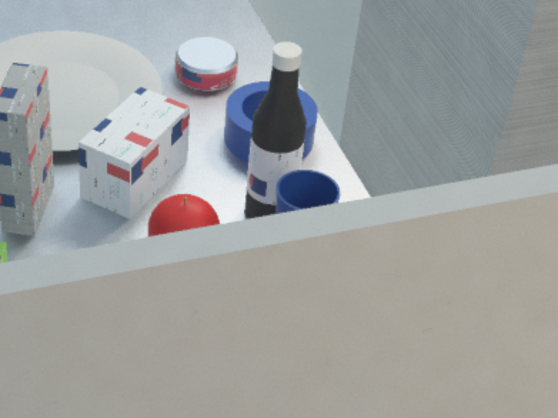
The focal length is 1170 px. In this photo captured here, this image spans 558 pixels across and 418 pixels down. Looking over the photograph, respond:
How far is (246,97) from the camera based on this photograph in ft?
4.878

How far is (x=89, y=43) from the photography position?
1609 mm

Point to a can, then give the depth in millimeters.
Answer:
[206, 63], 1558 millimeters

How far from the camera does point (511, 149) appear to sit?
209.8cm

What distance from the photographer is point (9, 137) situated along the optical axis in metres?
1.239

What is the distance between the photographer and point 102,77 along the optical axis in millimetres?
1567

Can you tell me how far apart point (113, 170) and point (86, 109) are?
20.9cm

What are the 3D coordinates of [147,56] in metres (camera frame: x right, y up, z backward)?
(-0.182, 0.211, -1.621)

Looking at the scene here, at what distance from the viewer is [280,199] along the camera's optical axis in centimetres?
124.5

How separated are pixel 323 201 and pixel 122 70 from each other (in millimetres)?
419

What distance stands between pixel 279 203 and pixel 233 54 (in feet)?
1.269

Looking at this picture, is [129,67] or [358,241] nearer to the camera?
[358,241]

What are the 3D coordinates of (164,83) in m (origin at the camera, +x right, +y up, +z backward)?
(-0.154, 0.169, -1.576)

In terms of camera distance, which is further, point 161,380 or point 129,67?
point 129,67

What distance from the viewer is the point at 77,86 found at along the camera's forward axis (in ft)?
5.080

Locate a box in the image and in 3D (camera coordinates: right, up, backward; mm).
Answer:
(23,147), at (-274, 66, -1246)

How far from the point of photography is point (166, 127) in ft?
4.484

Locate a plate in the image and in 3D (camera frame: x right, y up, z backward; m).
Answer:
[74, 80], at (-0.272, 0.172, -1.557)

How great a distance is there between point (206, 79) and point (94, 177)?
267mm

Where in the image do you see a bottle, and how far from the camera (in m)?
(276, 133), 1.283 m
